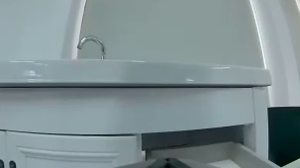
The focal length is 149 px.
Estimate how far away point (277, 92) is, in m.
1.123
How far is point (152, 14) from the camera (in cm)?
106.0
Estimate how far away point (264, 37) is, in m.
1.231
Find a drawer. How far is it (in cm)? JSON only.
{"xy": [247, 158], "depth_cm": 33.8}
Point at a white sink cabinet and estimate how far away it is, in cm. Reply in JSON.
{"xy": [39, 144], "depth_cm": 23.5}
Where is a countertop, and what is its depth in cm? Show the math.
Location: (99, 73)
Edges: (100, 60), (100, 86)
Size in the image = 86 - 60 = 26 px
Real size: about 4.8 cm
Distance = focal length * real size / size in the image = 149 * 4.8 / 26 = 27.5 cm
